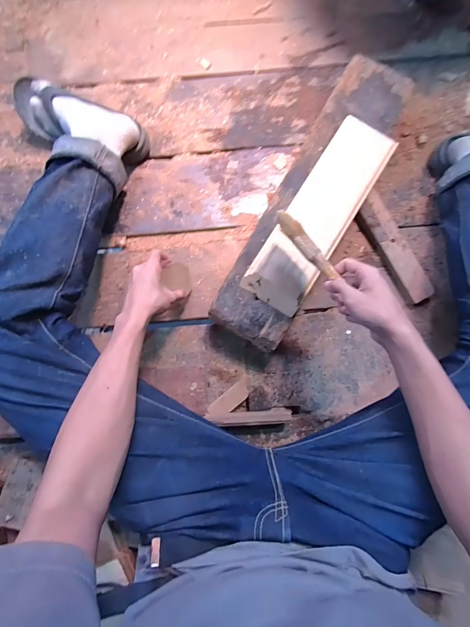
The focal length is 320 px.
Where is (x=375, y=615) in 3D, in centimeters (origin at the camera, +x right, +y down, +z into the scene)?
(12.1, 26.0, 27.4)

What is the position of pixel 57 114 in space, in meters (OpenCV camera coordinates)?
(-0.328, -0.367, 0.589)

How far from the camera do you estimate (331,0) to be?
0.754 metres

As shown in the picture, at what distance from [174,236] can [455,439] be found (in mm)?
562

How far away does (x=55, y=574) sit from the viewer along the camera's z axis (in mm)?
229

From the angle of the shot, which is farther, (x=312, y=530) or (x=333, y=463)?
(x=333, y=463)

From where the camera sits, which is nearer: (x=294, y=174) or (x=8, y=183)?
(x=294, y=174)

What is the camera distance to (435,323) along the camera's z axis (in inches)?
24.91

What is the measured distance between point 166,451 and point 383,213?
59.9cm

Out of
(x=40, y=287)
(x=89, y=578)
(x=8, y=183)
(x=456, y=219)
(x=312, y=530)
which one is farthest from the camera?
(x=8, y=183)

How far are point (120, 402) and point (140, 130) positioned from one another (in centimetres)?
53.4

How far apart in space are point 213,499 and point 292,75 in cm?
84.8

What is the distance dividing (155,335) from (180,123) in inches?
18.18

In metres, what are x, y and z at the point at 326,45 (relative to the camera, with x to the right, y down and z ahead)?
(0.213, -0.624, 0.742)

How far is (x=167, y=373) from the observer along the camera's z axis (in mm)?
573

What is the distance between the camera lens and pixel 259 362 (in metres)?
0.621

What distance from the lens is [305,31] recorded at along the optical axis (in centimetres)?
74.5

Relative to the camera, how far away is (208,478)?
41.2 centimetres

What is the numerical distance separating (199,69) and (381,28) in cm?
43.8

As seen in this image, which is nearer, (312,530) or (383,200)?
(312,530)

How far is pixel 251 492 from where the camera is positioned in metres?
0.396

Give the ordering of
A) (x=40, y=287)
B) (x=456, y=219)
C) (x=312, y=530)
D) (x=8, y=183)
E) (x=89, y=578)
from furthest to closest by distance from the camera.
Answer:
(x=8, y=183) → (x=456, y=219) → (x=40, y=287) → (x=312, y=530) → (x=89, y=578)

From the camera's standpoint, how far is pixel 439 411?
1.192 feet
